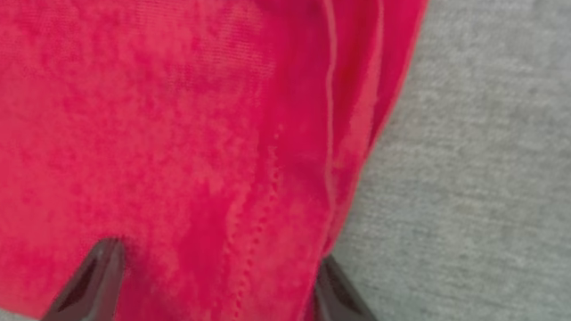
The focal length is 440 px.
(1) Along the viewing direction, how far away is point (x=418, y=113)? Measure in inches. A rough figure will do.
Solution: It's roughly 4 in from the lens.
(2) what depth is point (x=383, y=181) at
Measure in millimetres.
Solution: Point (x=383, y=181) sits about 93 mm away.
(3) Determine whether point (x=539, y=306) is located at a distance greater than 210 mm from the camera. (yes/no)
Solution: No
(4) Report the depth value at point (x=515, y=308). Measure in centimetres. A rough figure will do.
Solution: Approximately 9 cm.
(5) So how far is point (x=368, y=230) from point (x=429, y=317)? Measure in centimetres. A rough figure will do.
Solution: Straight line: 2 cm.
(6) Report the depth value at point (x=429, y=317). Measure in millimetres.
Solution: Roughly 94 mm.
